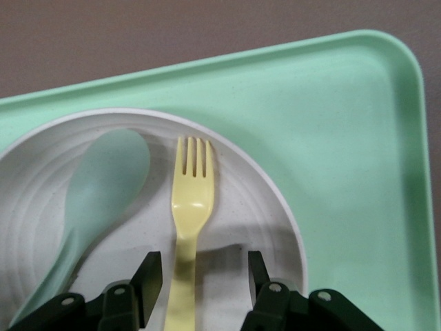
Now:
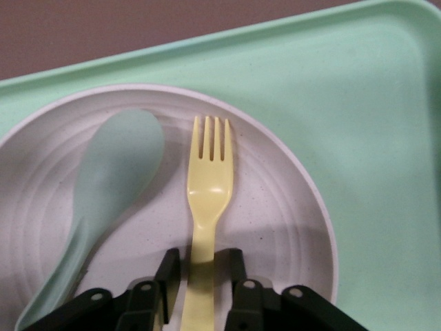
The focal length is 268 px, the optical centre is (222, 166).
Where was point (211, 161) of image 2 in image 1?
[194, 177]
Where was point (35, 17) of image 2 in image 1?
[34, 39]
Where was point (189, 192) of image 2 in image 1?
[173, 206]
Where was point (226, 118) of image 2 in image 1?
[207, 139]
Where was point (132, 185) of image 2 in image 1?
[119, 199]
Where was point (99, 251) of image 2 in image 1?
[89, 257]
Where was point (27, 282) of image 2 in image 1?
[20, 285]
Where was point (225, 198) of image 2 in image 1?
[206, 212]
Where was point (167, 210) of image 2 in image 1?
[152, 221]
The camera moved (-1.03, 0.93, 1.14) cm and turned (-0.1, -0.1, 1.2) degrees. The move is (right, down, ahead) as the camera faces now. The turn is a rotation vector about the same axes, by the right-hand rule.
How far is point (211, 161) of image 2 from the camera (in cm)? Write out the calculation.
Same point in image 1: (194, 177)
Lens distortion: small
With the camera's turn undone = (194, 177) rotated by (0.1, 0.1, -1.2) degrees = (195, 177)
Parallax in x = 195 - 211 = -16 px
Pixels from centre = 195 - 222 = -27 px
Depth = (focal length × move right - pixels from centre × move ahead) / parallax = (268 × (-1.03) - (-27) × 1.14) / (-16) = (-276.04 - (-30.78)) / (-16) = -245.26 / (-16) = 15.3 cm
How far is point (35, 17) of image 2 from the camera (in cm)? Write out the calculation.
Same point in image 1: (34, 39)
Lens distortion: small
With the camera's turn undone = (34, 39) rotated by (0.1, 0.1, -1.2) degrees = (32, 43)
Parallax in y = 43 - 17 = 26 px
Pixels from centre = 43 - 166 = -123 px
Depth = (focal length × move down - pixels from centre × move ahead) / parallax = (268 × 0.93 - (-123) × 1.14) / 26 = (249.24 - (-140.22)) / 26 = 389.46 / 26 = 15.0 cm
